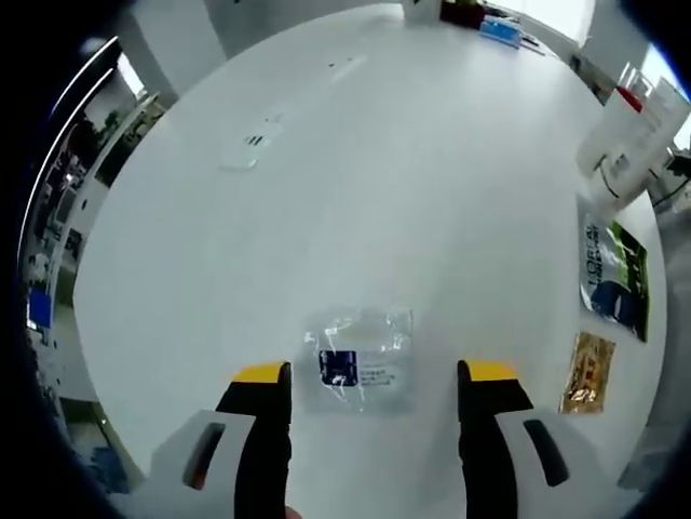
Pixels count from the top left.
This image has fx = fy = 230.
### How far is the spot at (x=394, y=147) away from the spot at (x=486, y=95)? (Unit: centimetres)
around 17.9 centimetres

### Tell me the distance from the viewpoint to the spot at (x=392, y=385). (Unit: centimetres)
around 11.9 centimetres

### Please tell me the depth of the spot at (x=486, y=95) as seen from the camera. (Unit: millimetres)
around 203 millimetres

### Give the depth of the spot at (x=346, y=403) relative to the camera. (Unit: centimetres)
around 11.7 centimetres

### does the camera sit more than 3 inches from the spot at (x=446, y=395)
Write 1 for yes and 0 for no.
1

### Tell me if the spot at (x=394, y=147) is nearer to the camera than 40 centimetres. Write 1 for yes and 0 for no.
1

